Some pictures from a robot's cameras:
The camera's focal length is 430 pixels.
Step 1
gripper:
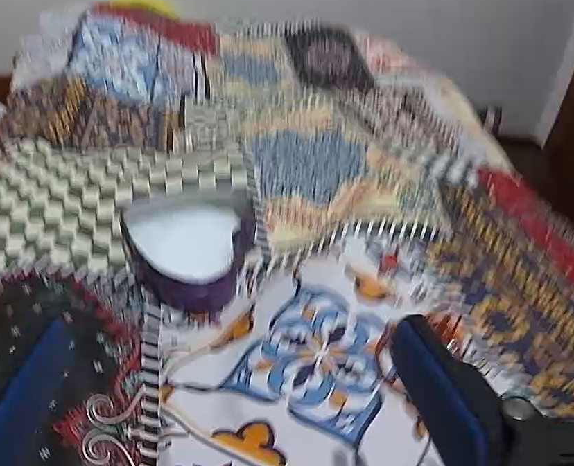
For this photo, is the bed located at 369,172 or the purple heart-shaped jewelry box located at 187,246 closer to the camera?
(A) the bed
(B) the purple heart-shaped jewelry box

B

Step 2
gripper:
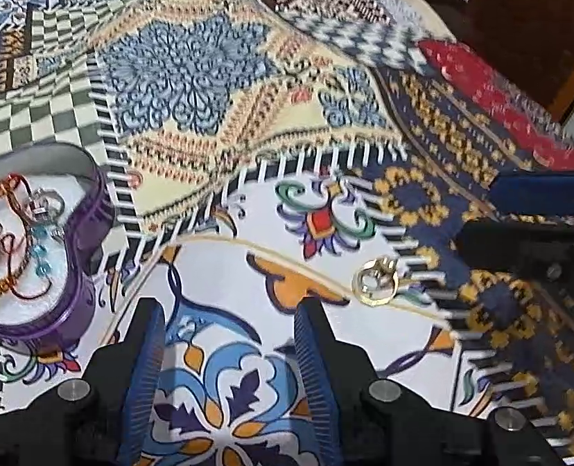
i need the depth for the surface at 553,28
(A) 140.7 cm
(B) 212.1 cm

A

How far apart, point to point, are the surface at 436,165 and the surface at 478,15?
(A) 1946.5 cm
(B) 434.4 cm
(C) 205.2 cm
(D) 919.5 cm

C

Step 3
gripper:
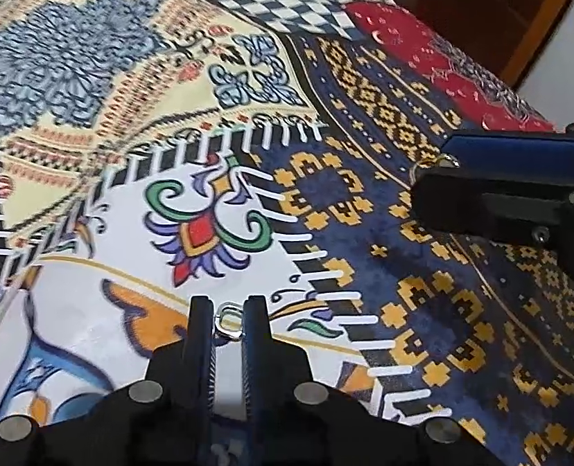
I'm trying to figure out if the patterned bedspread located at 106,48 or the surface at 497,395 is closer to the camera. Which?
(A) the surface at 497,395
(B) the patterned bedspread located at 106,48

A

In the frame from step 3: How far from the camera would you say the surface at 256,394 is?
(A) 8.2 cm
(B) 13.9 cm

A

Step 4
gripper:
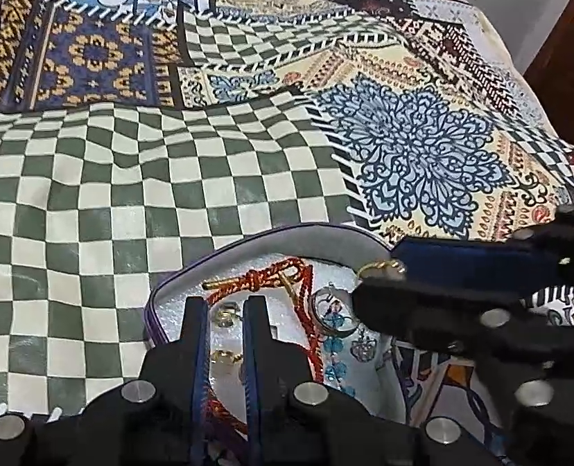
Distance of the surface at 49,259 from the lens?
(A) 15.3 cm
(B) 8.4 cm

A

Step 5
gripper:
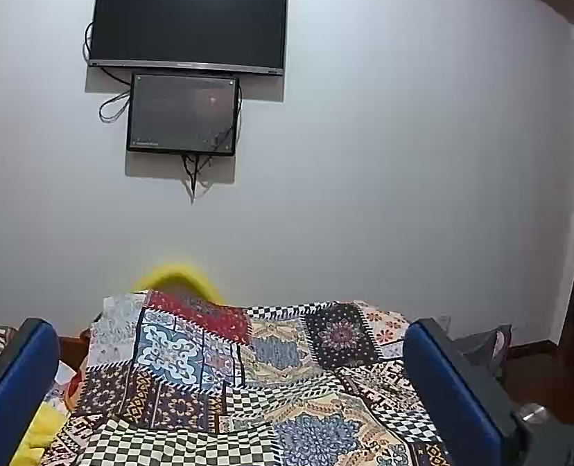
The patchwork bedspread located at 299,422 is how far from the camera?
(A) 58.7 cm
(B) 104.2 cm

A

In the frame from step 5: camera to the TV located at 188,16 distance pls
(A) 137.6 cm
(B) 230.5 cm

A

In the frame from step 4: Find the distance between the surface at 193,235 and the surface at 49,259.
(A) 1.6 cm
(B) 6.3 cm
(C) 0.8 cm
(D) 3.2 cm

B

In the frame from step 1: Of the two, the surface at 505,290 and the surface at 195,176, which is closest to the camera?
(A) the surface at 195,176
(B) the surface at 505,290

B

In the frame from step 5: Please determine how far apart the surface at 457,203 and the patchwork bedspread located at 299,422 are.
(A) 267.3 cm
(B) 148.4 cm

B

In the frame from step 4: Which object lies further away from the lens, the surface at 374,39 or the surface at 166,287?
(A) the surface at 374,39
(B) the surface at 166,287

A

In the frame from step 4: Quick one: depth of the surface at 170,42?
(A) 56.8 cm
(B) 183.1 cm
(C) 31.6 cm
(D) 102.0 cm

C

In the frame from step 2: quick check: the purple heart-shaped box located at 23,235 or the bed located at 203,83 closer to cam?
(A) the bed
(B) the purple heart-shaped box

B

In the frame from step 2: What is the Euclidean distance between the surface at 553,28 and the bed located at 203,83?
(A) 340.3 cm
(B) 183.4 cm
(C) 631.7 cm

B

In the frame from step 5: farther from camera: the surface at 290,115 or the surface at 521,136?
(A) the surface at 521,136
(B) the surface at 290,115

A

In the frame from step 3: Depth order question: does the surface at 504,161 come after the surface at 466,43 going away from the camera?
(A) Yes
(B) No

B

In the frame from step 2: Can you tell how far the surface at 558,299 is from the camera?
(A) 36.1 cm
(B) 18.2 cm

B

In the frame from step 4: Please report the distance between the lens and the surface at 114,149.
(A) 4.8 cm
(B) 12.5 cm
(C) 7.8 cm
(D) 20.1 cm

D

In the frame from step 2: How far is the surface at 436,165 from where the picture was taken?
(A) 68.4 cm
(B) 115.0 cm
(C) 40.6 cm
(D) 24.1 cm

D

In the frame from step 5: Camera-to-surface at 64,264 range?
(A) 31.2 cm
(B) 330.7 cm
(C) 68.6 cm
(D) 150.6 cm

D

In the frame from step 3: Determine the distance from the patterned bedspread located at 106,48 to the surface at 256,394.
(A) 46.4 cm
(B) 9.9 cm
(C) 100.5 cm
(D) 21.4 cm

D

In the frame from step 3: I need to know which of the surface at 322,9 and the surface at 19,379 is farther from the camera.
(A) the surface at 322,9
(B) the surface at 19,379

A

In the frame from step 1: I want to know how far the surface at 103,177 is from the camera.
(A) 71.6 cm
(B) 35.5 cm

B

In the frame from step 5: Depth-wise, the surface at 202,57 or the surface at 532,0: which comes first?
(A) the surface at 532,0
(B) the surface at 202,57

B

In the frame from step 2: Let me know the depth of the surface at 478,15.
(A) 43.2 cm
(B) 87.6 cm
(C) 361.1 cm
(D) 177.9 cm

D

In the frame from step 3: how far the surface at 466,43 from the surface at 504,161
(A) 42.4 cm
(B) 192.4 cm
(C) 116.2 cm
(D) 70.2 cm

B

